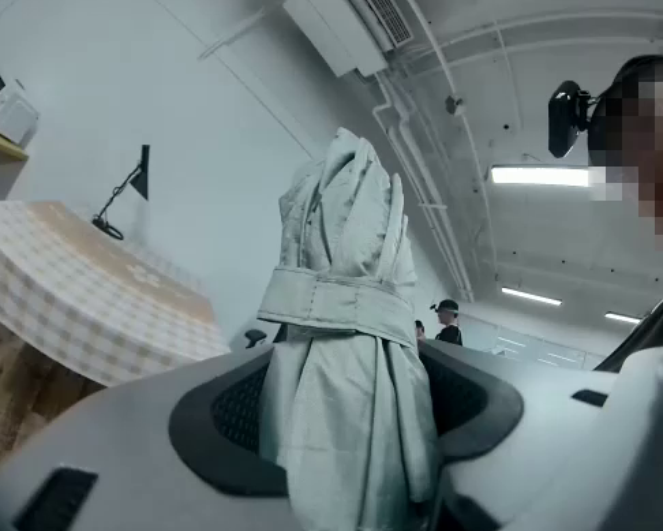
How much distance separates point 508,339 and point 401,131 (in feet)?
15.467

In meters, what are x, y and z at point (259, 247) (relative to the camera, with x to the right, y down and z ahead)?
(-0.598, -0.140, 1.678)

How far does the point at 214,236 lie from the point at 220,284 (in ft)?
1.224

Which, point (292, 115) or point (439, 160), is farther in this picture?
point (439, 160)

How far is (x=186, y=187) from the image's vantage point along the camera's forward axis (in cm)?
123.7

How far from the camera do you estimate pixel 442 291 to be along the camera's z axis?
13.909ft

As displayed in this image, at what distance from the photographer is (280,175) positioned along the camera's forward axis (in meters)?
1.633

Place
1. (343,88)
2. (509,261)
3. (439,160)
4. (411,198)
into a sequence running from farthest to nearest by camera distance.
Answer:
(509,261)
(411,198)
(439,160)
(343,88)

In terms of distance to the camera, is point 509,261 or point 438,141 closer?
point 438,141

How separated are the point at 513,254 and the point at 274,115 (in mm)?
4868

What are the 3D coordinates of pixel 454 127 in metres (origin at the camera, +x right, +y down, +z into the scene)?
(1.583, -1.753, 2.015)

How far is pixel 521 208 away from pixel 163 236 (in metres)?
4.423

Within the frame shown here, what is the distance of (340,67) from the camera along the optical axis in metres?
1.370

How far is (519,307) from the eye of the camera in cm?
354.1

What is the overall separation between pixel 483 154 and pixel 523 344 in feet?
12.987

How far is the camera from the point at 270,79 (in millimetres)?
1326

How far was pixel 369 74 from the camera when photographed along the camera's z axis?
1.314 metres

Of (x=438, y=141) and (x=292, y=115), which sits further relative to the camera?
(x=438, y=141)

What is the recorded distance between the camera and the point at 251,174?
1.493 metres

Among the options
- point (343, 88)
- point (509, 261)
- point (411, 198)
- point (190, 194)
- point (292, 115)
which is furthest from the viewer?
point (509, 261)

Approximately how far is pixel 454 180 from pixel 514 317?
11.609 feet

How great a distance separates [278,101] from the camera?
4.693 ft

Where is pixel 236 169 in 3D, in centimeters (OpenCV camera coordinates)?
(-74.4, -71.6, 141.5)
